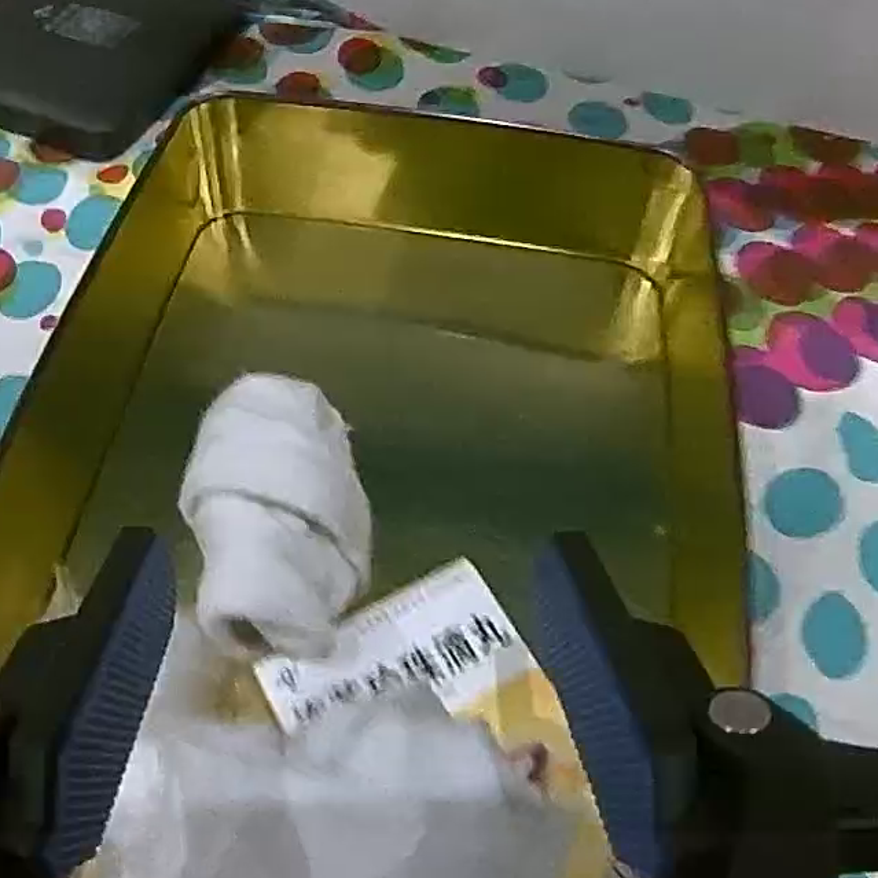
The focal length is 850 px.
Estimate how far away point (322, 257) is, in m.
0.268
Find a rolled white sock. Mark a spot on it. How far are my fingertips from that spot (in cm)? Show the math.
Where the fingertips would meet: at (349, 539), depth ~ 13.1 cm
Rolled white sock: at (279, 517), depth ~ 16.0 cm
Forward = object depth - fingertip depth = 16.0 - 13.1 = 2.9 cm
Right of the fingertips ~ -1.3 cm
Down from the fingertips ~ 0.3 cm
Distance = sqrt(forward**2 + right**2 + down**2) = sqrt(2.9**2 + (-1.3)**2 + 0.3**2) = 3.2 cm
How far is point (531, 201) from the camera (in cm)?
25.4
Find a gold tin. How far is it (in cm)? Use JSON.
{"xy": [712, 386], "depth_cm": 18.8}
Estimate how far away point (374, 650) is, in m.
0.157
